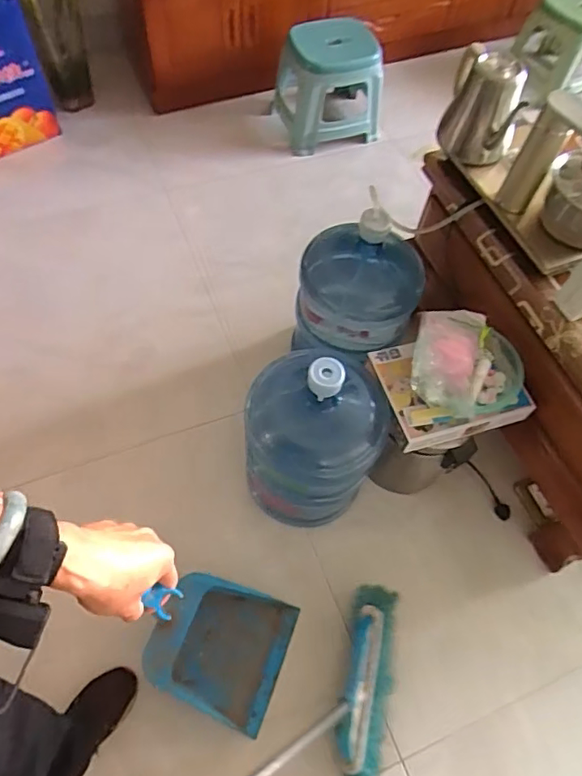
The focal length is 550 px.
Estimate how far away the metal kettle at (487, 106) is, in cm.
97.8
